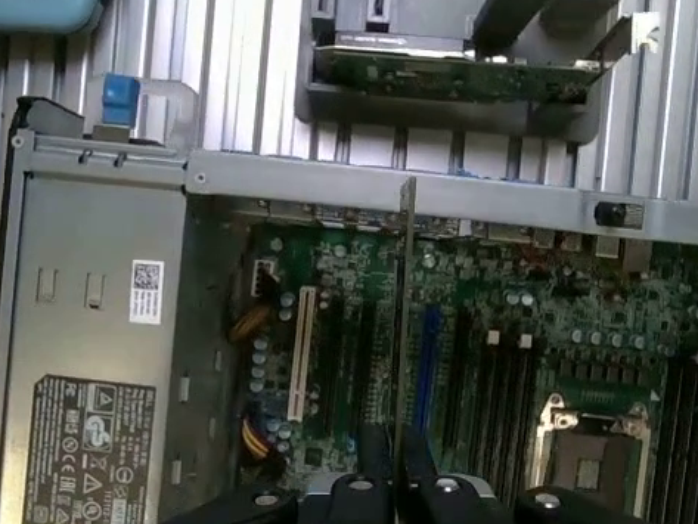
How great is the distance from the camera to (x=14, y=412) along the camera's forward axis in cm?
23.2

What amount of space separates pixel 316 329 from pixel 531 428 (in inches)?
6.14

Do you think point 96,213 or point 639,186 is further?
point 639,186

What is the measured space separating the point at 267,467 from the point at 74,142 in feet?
0.659

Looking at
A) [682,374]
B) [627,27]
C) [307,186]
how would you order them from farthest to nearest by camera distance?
[682,374] → [627,27] → [307,186]

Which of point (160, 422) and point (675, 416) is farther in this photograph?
point (675, 416)

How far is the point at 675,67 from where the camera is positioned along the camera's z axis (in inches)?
15.55

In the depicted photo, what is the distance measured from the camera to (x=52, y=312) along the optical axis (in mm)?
232

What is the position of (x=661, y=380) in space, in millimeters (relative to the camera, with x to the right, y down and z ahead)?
(206, 78, 380)

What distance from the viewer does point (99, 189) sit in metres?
0.231

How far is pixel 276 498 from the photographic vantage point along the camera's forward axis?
102 mm

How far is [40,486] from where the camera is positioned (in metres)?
0.233

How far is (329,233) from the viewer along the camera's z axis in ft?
1.246

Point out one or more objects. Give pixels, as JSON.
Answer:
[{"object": "ram", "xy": [406, 304]}]

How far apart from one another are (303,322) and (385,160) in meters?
0.124

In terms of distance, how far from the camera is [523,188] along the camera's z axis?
0.747 feet

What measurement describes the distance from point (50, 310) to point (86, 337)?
0.059 ft

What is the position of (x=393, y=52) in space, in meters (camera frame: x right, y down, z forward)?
(0.024, -0.115, 0.320)
